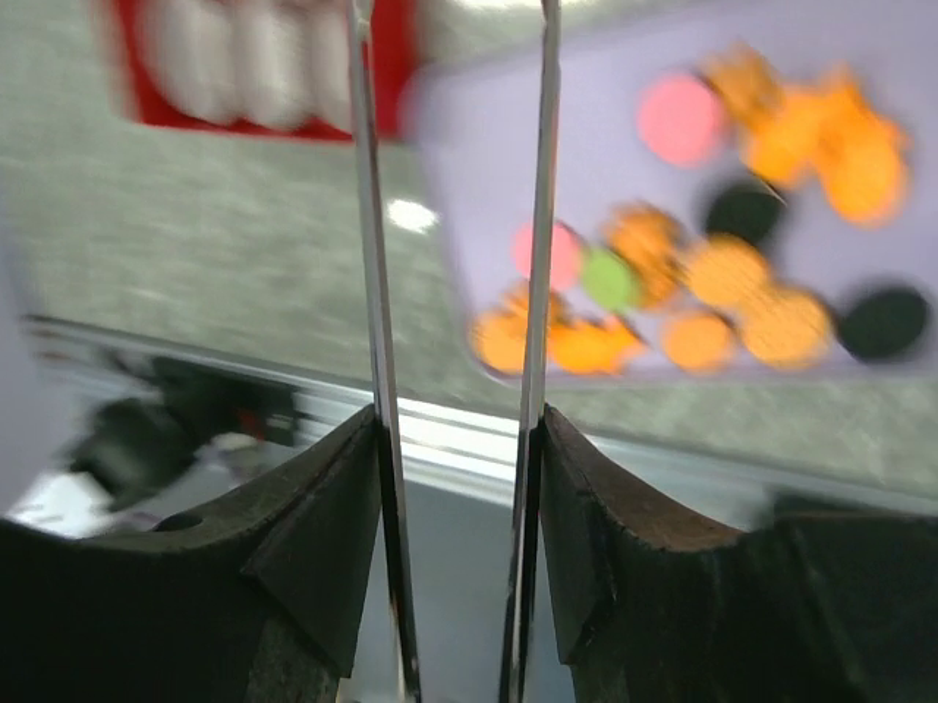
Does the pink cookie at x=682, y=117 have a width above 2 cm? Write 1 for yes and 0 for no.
1
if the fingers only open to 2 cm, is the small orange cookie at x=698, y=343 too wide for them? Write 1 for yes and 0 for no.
1
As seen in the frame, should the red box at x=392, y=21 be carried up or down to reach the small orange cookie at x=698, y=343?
Down.
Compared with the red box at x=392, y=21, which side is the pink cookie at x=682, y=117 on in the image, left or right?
Right.
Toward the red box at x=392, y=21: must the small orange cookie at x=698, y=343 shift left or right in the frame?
Left.
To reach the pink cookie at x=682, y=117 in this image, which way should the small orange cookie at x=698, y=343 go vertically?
Up.
